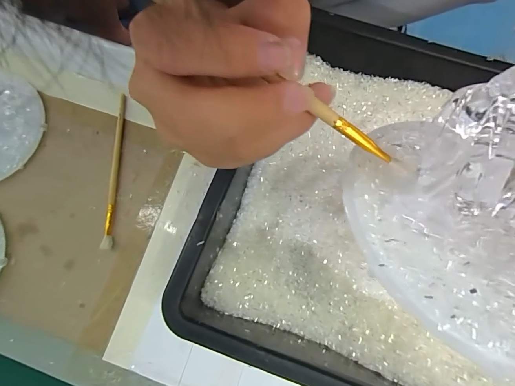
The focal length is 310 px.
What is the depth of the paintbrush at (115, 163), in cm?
32.5
